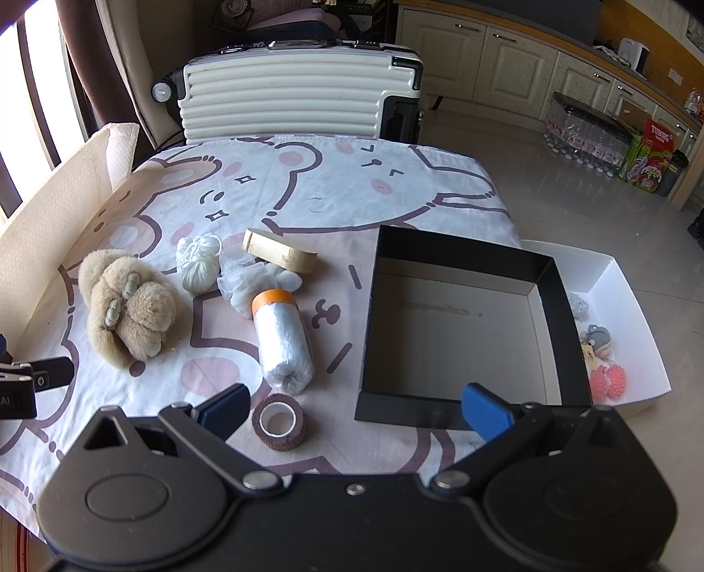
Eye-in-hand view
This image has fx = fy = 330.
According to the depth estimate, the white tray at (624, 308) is forty-nine centimetres from the camera.
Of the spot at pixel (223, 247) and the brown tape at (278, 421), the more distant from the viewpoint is the spot at pixel (223, 247).
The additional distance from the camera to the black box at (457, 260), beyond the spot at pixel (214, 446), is twenty-eight centimetres.
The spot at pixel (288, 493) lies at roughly five centimetres from the camera.
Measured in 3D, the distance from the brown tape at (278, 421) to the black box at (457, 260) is twenty-four centimetres.
